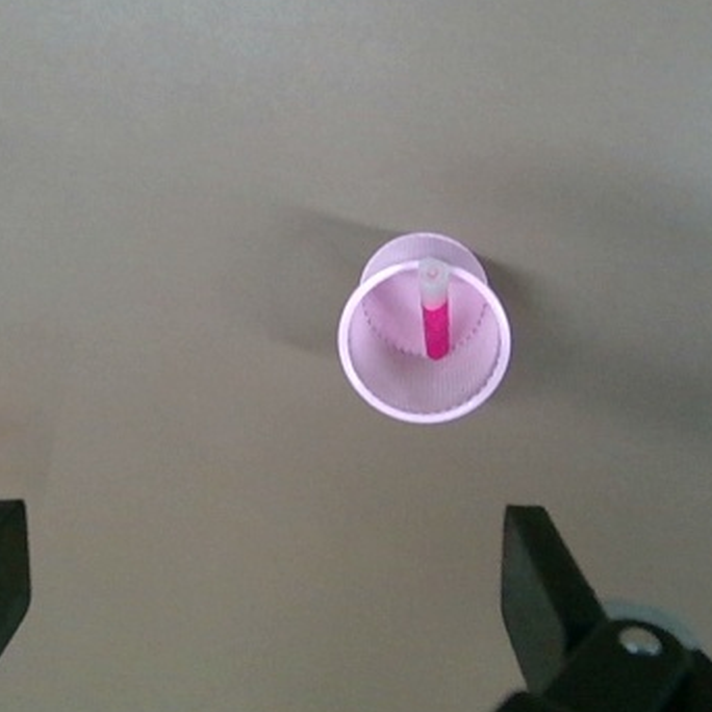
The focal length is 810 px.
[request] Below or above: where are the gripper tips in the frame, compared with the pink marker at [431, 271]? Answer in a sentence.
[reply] The gripper tips appear below the pink marker at [431, 271] in the frame.
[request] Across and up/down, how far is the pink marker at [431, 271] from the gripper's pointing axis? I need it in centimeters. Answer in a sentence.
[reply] The in-plane displacement from the gripper axis to the pink marker at [431, 271] amounts to 6.9 centimeters to the right and 2.9 centimeters up.
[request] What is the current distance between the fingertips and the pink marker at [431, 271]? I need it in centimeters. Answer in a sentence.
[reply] The gap from the gripper tips to the pink marker at [431, 271] is around 26.1 centimeters.
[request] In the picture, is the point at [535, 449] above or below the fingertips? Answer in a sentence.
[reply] The point at [535, 449] appears above the fingertips in the picture.
